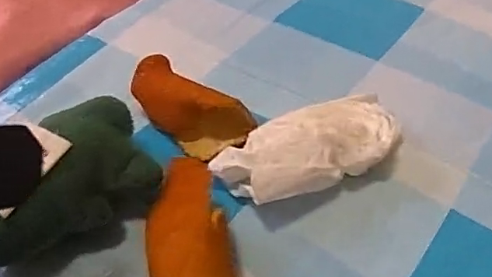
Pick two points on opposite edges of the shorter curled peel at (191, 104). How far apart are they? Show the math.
True size ≈ 2.3 cm
Edge pixels: (172, 139), (204, 84)
Apparent size = √((204 - 172)² + (139 - 84)²) = 64 px
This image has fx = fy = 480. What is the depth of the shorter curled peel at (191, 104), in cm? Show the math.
Distance = focal length · true size / apparent size = 480 · 2.3 / 64 = 17.2 cm
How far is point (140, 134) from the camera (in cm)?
17.8
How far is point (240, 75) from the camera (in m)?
0.192
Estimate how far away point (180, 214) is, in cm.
13.1
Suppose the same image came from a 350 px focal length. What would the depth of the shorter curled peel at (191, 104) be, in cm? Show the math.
Distance = focal length · true size / apparent size = 350 · 2.3 / 64 = 12.6 cm
